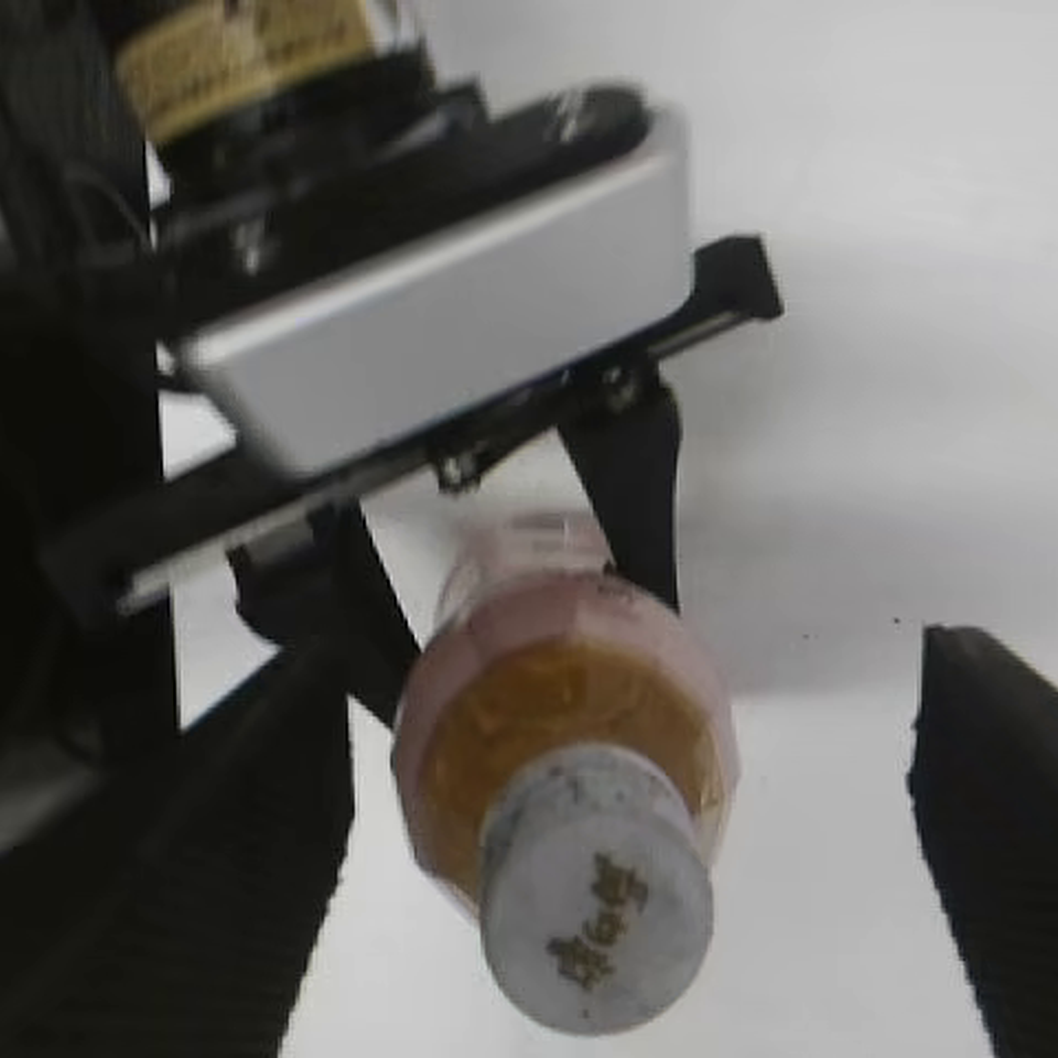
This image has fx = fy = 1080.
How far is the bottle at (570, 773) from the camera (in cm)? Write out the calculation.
Physical size ≈ 5.8 cm
Edge pixels: (424, 868), (715, 680)
Size in the image = sqrt((715 - 424)^2 + (868 - 680)^2) = 346 px
Depth = focal length * physical size / size in the image = 1080 * 5.8 / 346 = 18.1 cm
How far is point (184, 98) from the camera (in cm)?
18.1
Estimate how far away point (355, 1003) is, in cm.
34.6
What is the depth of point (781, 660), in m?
0.36
